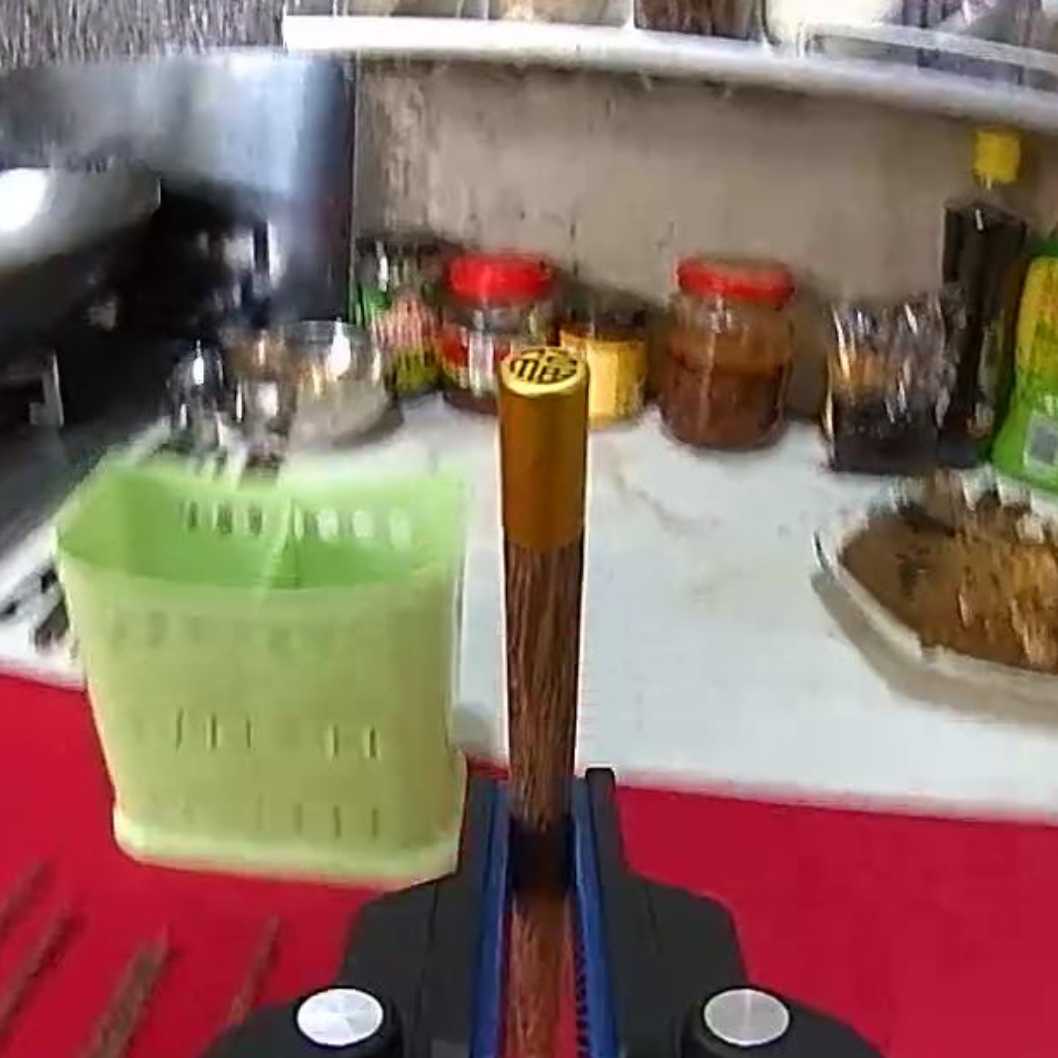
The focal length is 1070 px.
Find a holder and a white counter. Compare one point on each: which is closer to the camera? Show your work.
Holder: at (264, 665), depth ≈ 35.0 cm
White counter: at (692, 579), depth ≈ 61.2 cm
Comparison: 35.0 < 61.2
Closer to the camera: holder
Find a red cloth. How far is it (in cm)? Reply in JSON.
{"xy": [957, 1007], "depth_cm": 34.7}
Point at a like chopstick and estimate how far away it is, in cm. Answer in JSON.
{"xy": [537, 610], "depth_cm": 9.5}
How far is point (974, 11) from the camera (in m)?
0.574
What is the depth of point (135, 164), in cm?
80.7
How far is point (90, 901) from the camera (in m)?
0.370
